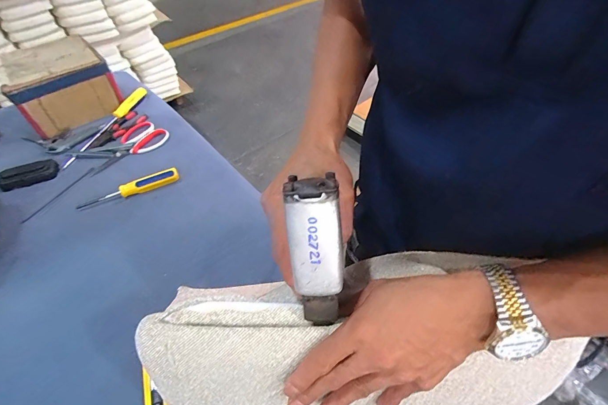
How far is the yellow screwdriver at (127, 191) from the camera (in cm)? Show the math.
Edge pixels: (76, 208), (178, 173)
Real size across the view: about 21.3 cm
Size in pixels = sqrt((178 - 76)^2 + (208 - 173)^2) = 108 px
Focal length: about 310 px
Depth = focal length * real size / size in pixels = 310 * 21.3 / 108 = 61.1 cm
